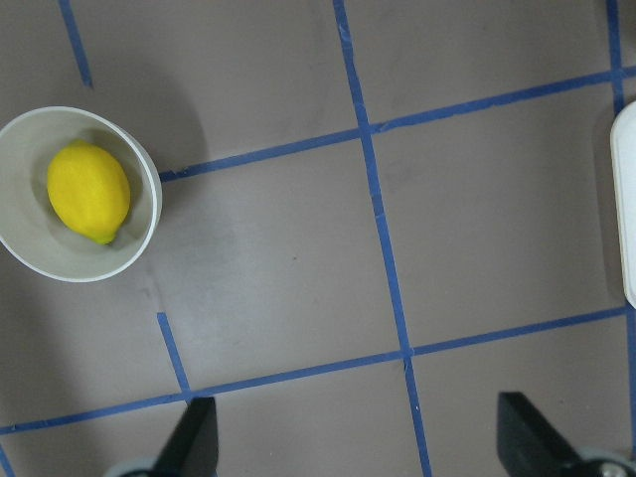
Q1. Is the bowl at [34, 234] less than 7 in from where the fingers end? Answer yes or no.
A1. No.

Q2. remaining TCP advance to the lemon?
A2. ~9.6 in.

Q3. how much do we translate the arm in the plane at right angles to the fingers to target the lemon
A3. 8.3 in to the left and 3.1 in up.

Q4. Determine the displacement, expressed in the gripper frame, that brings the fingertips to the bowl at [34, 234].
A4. 10.8 in to the left, 1.3 in up and 10.5 in forward.

